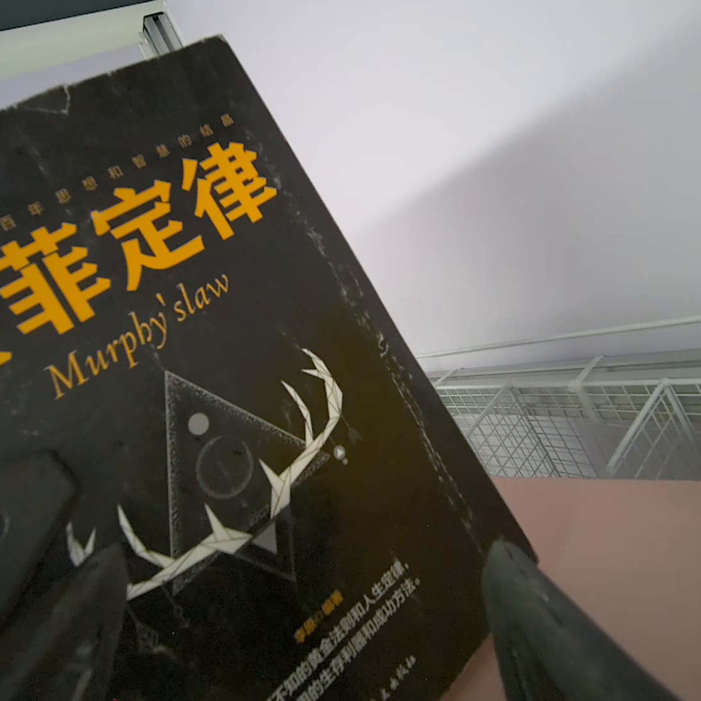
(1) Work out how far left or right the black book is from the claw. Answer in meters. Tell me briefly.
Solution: 0.060 m left, roughly.
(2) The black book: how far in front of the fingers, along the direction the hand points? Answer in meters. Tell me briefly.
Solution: Something like 0.054 m.
